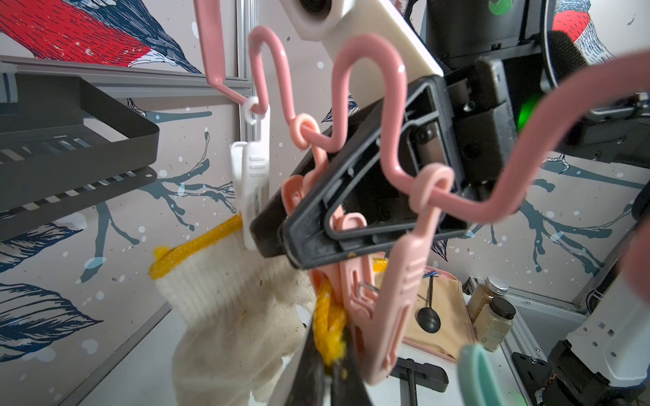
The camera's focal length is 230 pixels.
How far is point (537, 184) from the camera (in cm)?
56.3
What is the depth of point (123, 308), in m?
0.44
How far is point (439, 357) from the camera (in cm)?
46.8
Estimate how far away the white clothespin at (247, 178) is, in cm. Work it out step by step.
True size ≈ 1.6 cm
Endpoints: (234, 178), (269, 178)
Size in pixels = 269 − 234 = 35 px
Distance from the camera = focal length × true size ÷ size in pixels = 230 × 1.6 ÷ 35 = 10.5 cm
